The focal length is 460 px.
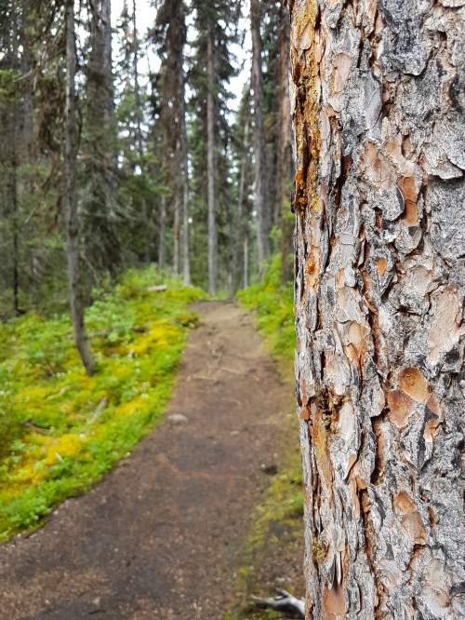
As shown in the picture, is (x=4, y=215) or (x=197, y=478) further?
(x=4, y=215)

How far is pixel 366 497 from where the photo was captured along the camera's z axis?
1.01 metres

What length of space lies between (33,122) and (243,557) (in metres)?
16.1

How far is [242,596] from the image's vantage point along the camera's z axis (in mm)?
3848

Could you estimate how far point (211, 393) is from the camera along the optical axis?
8.16m

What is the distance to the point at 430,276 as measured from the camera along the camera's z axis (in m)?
0.89

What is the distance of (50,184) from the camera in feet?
25.6

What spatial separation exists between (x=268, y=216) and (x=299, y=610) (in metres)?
17.6

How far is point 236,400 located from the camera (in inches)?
308

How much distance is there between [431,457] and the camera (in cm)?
90

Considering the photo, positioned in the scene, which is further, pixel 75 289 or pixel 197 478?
pixel 75 289

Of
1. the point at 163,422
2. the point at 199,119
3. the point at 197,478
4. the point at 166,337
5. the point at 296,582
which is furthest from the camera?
the point at 199,119

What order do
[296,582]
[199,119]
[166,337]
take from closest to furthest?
1. [296,582]
2. [166,337]
3. [199,119]

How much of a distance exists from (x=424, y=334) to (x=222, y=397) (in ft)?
23.9

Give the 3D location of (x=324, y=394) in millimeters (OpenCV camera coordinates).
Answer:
(222, 204, 1126)

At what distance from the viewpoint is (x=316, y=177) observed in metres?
1.09

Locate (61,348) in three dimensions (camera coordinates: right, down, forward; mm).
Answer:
(-3682, 833, 10031)

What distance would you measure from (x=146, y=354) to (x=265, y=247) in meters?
9.38

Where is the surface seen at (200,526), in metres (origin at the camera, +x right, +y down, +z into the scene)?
(-0.33, 2.26, 4.85)

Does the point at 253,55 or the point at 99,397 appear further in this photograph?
the point at 253,55

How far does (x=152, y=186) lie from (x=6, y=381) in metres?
9.17

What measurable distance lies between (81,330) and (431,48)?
8018 mm

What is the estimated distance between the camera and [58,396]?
786 centimetres
